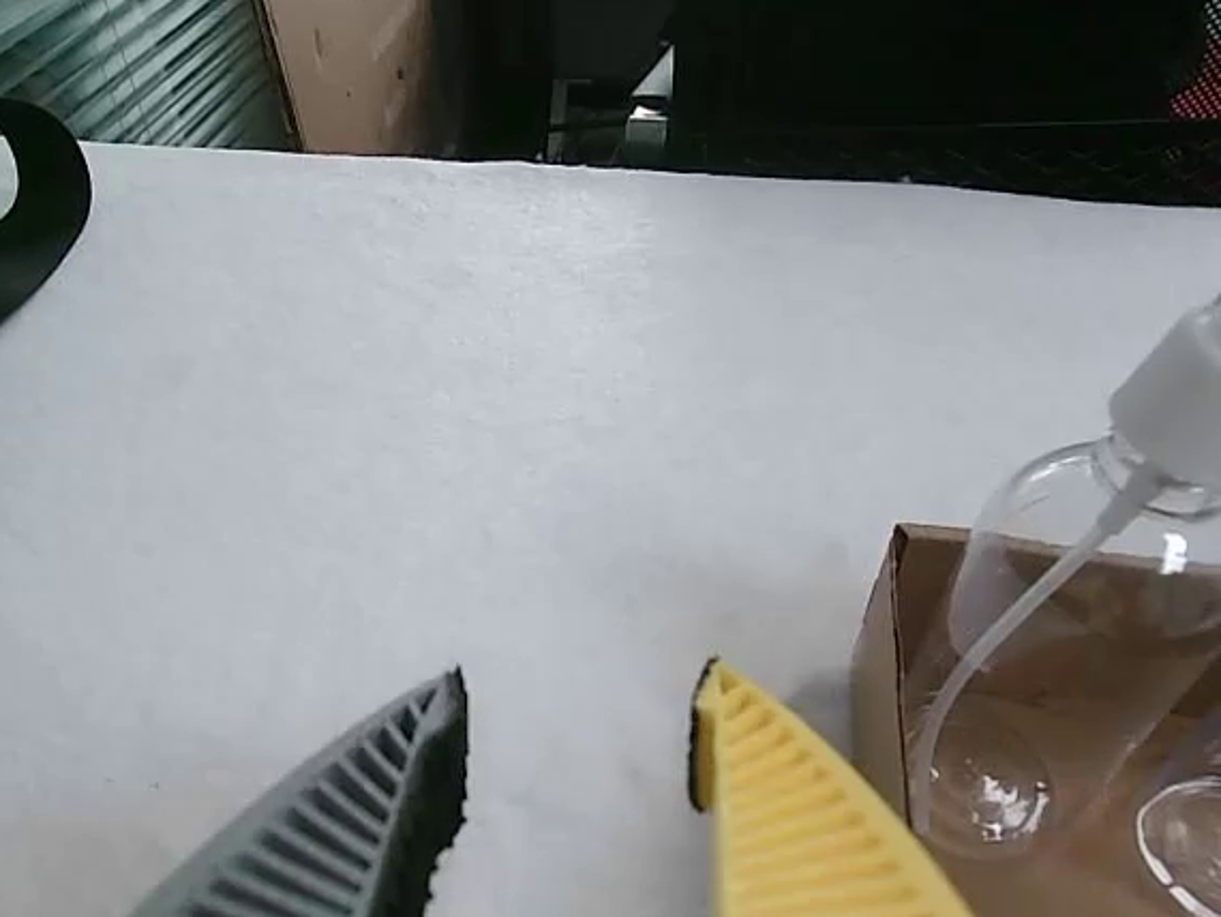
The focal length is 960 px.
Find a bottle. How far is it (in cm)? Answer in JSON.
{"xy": [1076, 624], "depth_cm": 17.2}
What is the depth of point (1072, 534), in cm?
16.4
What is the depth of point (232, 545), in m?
0.309
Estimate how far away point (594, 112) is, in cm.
169.9
